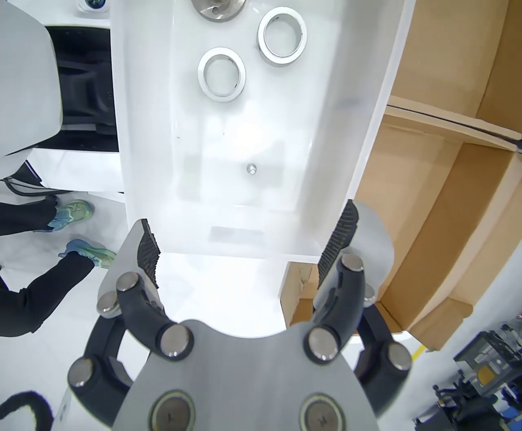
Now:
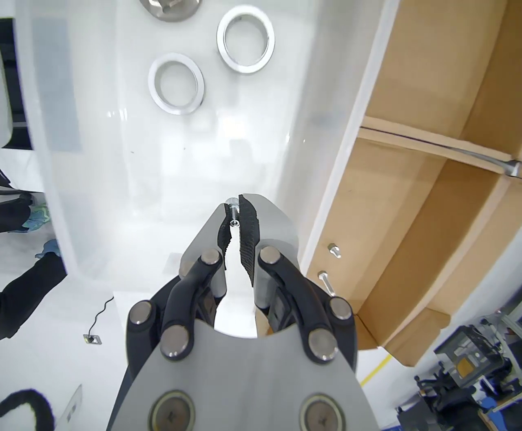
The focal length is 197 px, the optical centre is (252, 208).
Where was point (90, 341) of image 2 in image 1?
hidden
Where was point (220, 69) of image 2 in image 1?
[258, 61]
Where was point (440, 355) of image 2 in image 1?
[460, 362]
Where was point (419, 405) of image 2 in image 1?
[438, 416]
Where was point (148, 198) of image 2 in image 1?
[189, 180]
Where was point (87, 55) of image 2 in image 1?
[152, 46]
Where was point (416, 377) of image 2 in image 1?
[434, 386]
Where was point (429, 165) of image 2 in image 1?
[446, 149]
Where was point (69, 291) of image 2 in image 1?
[88, 290]
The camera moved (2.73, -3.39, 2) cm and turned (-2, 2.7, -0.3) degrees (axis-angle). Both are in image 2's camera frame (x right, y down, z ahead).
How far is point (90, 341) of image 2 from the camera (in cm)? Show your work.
In image 1: hidden, so can't triangulate
Depth ≈ 142.5 cm
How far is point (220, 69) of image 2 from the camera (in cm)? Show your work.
In image 1: (258, 61)
Lens distortion: small
With the camera's turn undone = (258, 61) rotated by (2, -2.7, 0.3) degrees = (250, 50)
Parallax in x = 250 - 220 = 30 px
Pixels from centre = 250 - 252 = -2 px
Depth = (focal length · move right - pixels from centre · move ahead) / parallax = (197 · 2.73 - (-2) · 2) / 30 = (537.81 - (-4)) / 30 = 541.81 / 30 = 18.1 cm
